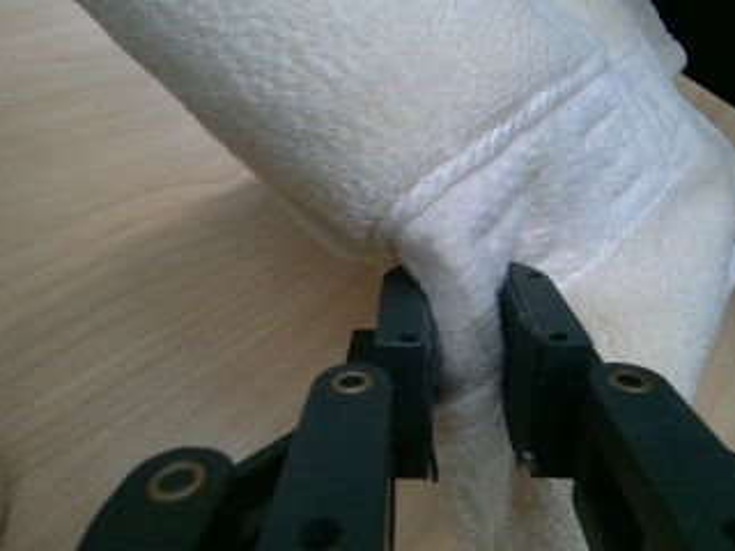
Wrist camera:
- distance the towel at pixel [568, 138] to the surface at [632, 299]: 4 centimeters
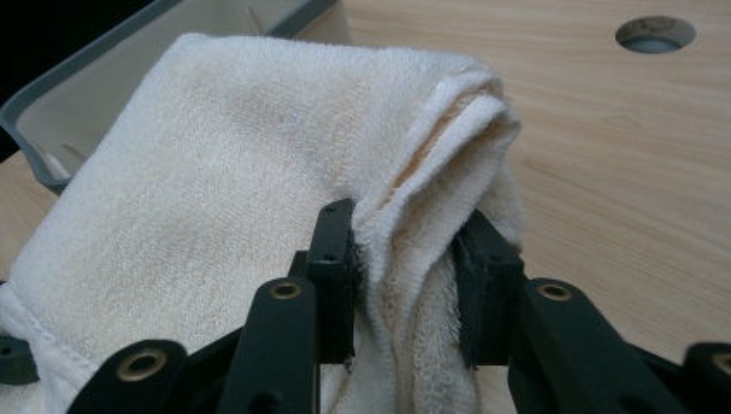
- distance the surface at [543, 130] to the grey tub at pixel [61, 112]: 41 centimeters
